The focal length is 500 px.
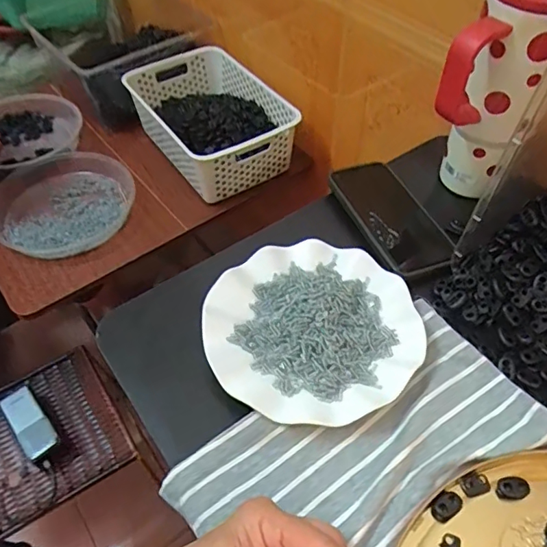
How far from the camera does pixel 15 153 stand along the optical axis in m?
1.02

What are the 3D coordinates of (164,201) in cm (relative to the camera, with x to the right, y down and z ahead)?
(-20.2, -13.3, 92.7)

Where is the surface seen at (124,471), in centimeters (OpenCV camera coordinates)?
(-23.9, 31.8, 80.6)

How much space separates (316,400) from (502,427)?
0.475ft

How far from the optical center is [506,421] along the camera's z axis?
39.3 centimetres

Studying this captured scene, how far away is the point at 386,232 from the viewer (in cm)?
64.0

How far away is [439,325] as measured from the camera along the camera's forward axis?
0.45 metres

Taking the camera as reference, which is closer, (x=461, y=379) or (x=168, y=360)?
(x=461, y=379)

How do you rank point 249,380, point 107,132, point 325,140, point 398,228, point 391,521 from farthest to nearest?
point 107,132 → point 325,140 → point 398,228 → point 249,380 → point 391,521

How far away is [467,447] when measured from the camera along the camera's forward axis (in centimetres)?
38.0

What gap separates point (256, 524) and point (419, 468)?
14.2 centimetres

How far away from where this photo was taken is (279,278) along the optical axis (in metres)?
0.48

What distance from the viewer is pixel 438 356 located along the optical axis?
1.429 feet

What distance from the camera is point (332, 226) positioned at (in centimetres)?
59.3

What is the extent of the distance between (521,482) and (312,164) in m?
0.68

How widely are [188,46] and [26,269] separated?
0.54 meters

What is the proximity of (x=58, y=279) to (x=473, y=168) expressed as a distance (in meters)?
0.62

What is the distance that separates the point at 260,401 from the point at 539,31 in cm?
38.2

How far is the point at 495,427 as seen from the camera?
39.2 centimetres

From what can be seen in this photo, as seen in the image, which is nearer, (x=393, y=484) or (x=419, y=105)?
(x=393, y=484)

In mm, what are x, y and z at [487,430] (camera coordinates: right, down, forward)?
(166, 122, 392)

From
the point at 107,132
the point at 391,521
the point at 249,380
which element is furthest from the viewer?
the point at 107,132

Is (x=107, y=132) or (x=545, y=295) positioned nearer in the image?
(x=545, y=295)
